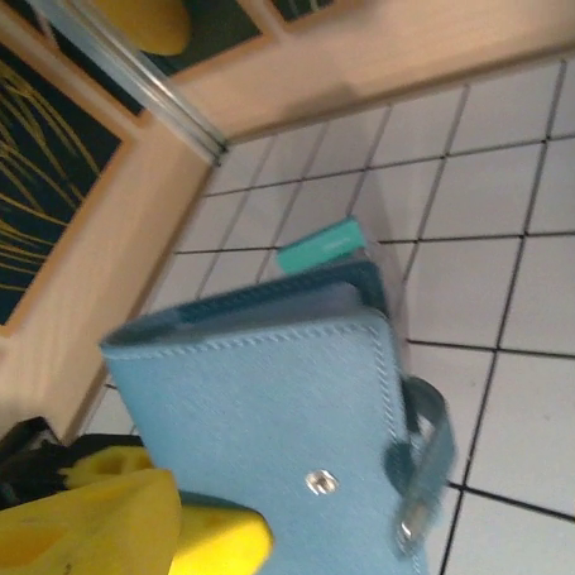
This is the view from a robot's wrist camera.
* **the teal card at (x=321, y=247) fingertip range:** 34.3 cm
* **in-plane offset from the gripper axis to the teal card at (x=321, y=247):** 3.9 cm to the left, then 7.0 cm down
